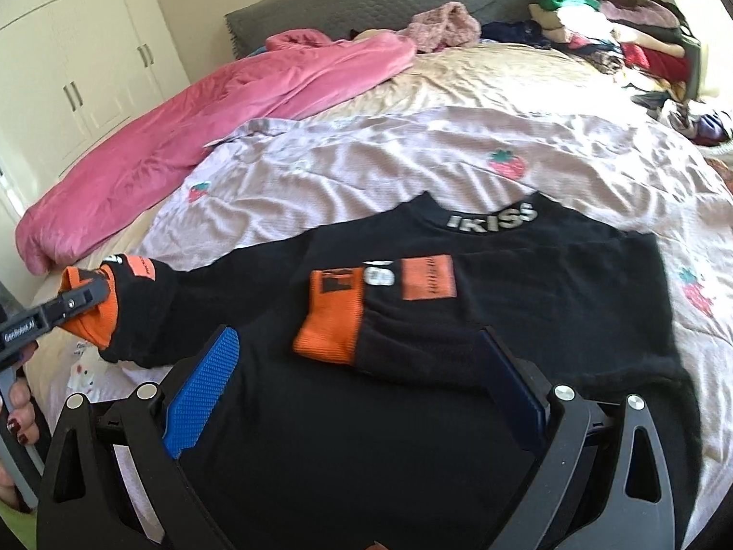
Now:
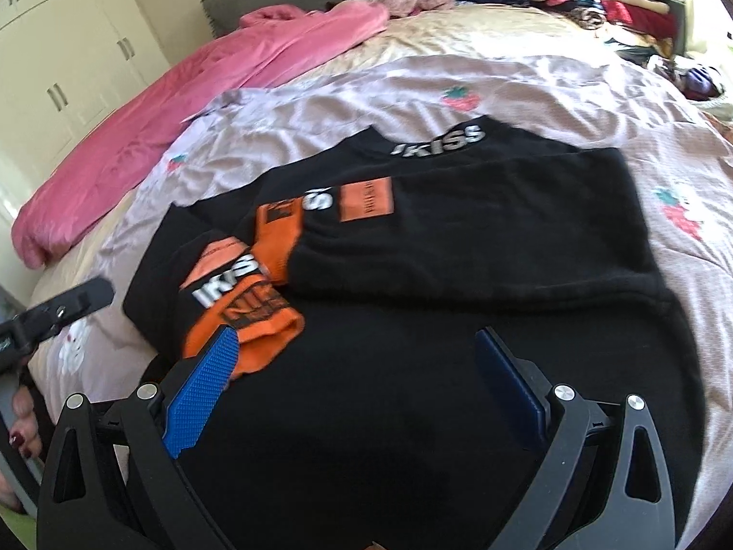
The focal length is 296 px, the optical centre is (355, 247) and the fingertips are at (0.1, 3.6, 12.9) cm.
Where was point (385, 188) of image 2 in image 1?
[447, 268]
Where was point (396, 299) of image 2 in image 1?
[465, 388]
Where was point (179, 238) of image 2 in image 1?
[216, 291]
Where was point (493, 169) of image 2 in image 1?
[549, 256]
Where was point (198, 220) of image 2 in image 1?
[237, 274]
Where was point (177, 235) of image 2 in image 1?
[213, 288]
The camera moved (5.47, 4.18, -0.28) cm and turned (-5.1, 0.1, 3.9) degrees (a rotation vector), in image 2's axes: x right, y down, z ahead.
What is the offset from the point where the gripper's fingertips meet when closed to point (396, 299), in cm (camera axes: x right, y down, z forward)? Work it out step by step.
In image 1: (465, 388)
Lens distortion: too large to triangulate
Depth by eye: about 18.5 cm
Right of the camera = (x - centre x) * depth / focal length = (396 - 355) * 18.5 / 296 = 2.6 cm
Down from the camera = (y - centre y) * depth / focal length = (299 - 247) * 18.5 / 296 = 3.2 cm
From the fingertips = (right, down, depth) - fingertips = (2.6, 3.2, 18.5) - (0.1, 3.6, 12.9) = (2.5, -0.4, 5.6) cm
Would closing now pinch that exact spot? no
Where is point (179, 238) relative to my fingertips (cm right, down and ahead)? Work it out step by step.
In image 1: (216, 291)
Lens distortion: too large to triangulate
Depth by eye: about 28.9 cm
Right of the camera: about -19.7 cm
Down from the camera: about -1.0 cm
From the fingertips = (right, down, depth) - fingertips = (-19.7, -1.0, 28.9) - (0.1, 3.6, 12.9) = (-19.8, -4.6, 16.0) cm
Would closing now pinch that exact spot? no
